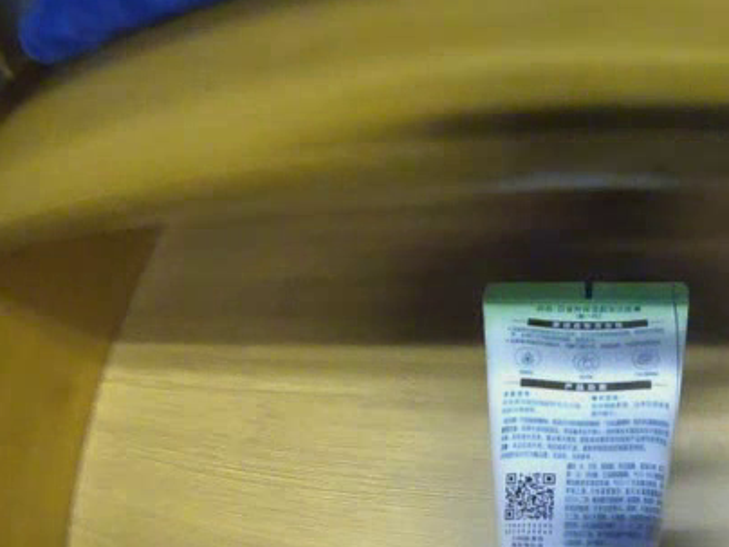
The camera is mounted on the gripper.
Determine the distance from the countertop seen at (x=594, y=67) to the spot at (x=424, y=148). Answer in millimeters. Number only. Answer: 43
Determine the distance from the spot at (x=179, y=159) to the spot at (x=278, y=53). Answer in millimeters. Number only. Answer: 50
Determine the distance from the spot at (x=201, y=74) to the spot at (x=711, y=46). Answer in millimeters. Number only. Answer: 152
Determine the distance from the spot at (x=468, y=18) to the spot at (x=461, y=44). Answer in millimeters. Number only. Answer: 16
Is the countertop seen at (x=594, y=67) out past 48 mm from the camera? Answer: Yep.
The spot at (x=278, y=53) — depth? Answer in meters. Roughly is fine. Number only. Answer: 0.17
